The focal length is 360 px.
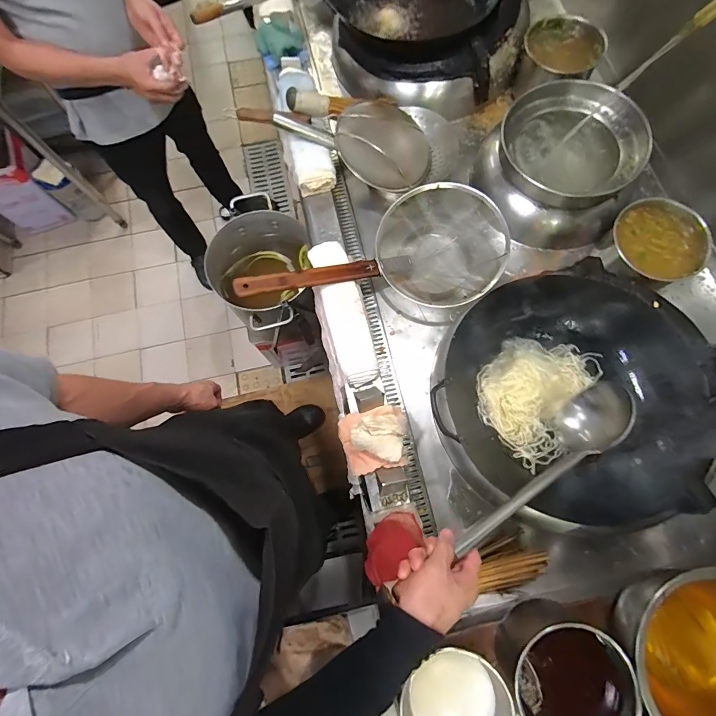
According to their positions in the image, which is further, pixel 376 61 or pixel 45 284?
pixel 45 284

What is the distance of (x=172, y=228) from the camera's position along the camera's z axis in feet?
4.755

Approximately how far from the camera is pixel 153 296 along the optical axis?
1676 millimetres

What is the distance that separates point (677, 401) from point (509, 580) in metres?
0.434

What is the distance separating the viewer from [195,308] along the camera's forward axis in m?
1.652

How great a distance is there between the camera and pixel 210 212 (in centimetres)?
175.1

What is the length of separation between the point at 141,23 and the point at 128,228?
46.30 inches

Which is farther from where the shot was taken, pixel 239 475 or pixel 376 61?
pixel 376 61

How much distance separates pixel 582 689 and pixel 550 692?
46mm

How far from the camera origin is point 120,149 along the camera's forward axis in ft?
3.883

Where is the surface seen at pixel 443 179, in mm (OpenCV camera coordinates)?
(202, -422, 864)

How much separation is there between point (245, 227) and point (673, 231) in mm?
1053

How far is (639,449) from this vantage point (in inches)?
24.54

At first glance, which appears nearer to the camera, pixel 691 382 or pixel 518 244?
pixel 691 382

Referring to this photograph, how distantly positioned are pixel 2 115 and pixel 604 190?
1833 millimetres

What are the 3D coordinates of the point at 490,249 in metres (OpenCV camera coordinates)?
(0.323, -0.265, 0.891)

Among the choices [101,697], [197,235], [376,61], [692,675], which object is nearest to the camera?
[101,697]

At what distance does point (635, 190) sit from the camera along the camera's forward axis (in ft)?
2.907

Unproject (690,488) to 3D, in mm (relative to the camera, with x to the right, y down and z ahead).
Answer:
(543, 214, 596)

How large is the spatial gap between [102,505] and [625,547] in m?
0.905

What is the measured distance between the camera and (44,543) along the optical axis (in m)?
0.196

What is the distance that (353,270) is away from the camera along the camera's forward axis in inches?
31.30

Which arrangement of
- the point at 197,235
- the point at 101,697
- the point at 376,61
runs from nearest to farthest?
the point at 101,697
the point at 376,61
the point at 197,235
